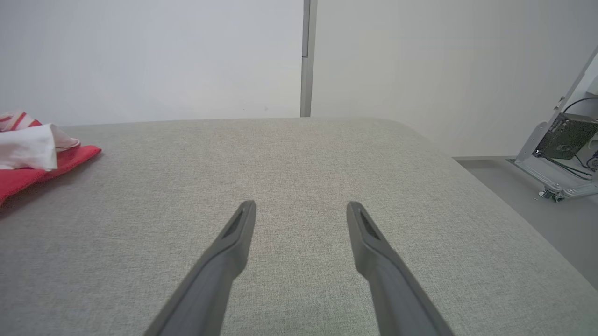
Comparing the spot at 462,279 with the spot at 131,14, the object at greater depth is the spot at 131,14.
Comparing the spot at 224,43 with the spot at 318,121, the object at greater depth is the spot at 224,43.
Comparing the spot at 529,153 with the spot at 531,279, the object at greater depth is the spot at 529,153.
The spot at 334,173 is at a depth of 305 mm.
The spot at 462,279 and the spot at 131,14 sit about 778 mm from each other.
